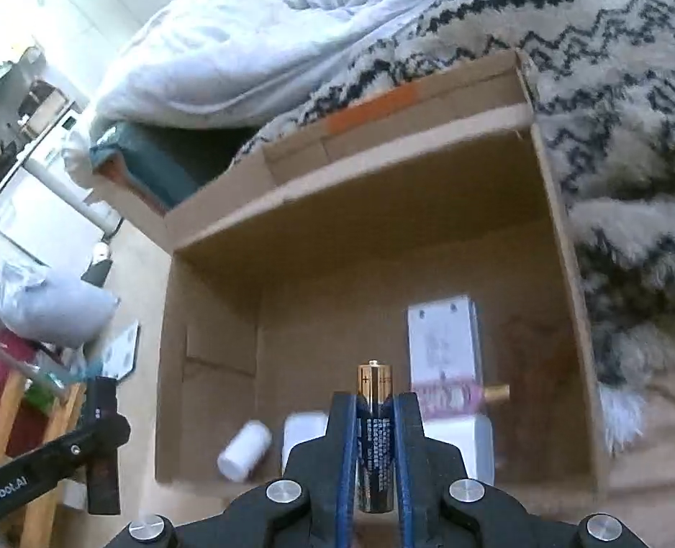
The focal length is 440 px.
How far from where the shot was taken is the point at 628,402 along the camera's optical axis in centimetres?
21.4

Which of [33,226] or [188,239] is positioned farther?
[33,226]

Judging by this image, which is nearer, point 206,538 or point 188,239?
point 206,538

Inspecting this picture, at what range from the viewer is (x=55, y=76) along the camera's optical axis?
2.537 meters

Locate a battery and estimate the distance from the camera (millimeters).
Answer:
[375, 436], 114 millimeters

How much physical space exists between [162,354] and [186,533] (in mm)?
266

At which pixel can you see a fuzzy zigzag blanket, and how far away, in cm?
(654, 156), 22.2 cm

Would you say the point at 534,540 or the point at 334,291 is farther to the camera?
the point at 334,291

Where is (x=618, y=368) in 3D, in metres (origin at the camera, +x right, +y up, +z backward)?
(0.164, -0.055, -0.218)

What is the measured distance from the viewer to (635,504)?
0.181 meters

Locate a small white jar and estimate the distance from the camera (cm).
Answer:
(245, 451), 32.4 cm

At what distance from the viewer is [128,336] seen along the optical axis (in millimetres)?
1701

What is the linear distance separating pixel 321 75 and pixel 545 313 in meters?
0.484

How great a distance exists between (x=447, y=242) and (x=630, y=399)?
17.4 centimetres

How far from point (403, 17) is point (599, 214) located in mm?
487

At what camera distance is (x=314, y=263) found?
36.8 centimetres

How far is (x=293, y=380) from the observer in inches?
14.41

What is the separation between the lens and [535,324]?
264 mm

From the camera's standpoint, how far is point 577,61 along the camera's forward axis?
1.035 ft

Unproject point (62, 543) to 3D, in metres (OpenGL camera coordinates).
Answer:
(-1.181, -1.085, -1.324)
